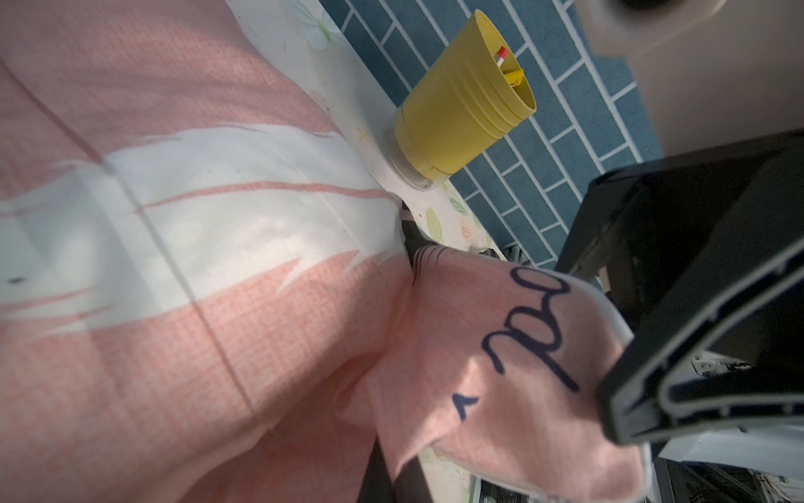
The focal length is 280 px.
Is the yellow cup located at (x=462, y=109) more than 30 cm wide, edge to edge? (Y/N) N
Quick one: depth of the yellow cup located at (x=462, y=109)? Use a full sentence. In this image, the depth of the yellow cup located at (x=462, y=109) is roughly 30.2 cm.
